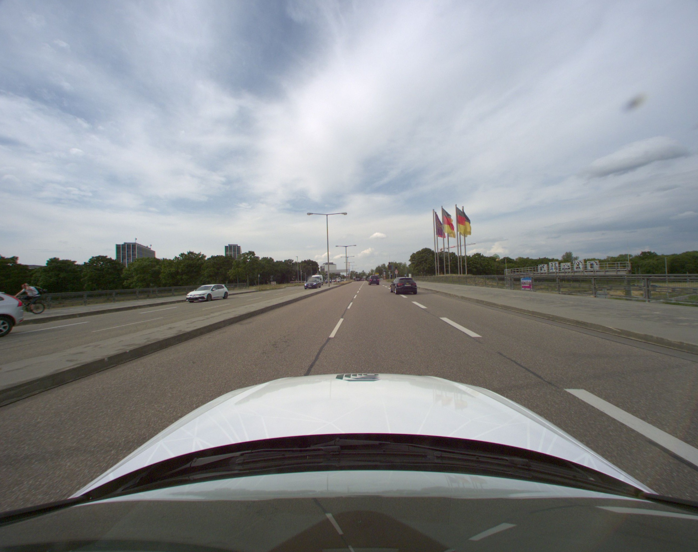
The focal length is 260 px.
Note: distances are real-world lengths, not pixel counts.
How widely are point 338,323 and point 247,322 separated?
3.06 metres

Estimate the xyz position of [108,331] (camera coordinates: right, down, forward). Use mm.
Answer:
(-8218, 1877, 8757)

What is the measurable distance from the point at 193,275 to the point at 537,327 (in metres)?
86.9

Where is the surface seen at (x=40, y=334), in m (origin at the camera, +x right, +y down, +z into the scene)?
(-11.05, 2.08, 9.20)

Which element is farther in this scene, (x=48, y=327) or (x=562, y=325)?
(x=48, y=327)

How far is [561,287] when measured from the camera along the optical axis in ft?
46.9

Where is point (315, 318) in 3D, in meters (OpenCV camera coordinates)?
(-1.39, 1.57, 9.40)

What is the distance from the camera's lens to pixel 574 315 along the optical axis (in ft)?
26.4

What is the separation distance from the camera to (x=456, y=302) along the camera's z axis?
14401 mm

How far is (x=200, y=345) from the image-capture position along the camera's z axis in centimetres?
579

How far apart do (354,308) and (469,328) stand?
601 cm

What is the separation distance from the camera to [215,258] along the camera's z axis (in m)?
77.3

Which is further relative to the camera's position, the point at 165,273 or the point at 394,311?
the point at 165,273

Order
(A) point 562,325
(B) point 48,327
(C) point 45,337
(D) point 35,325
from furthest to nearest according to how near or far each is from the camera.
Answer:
(B) point 48,327
(D) point 35,325
(C) point 45,337
(A) point 562,325

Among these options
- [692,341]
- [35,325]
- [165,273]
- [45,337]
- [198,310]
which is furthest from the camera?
[165,273]

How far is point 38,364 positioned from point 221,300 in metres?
20.1

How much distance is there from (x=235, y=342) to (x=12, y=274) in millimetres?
112868

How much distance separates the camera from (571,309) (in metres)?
9.04

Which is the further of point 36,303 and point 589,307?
point 36,303

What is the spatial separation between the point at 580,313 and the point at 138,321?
16356mm

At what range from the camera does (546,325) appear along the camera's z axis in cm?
746

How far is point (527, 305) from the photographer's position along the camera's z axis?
35.3 ft

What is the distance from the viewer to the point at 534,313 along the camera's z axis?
9.48 metres
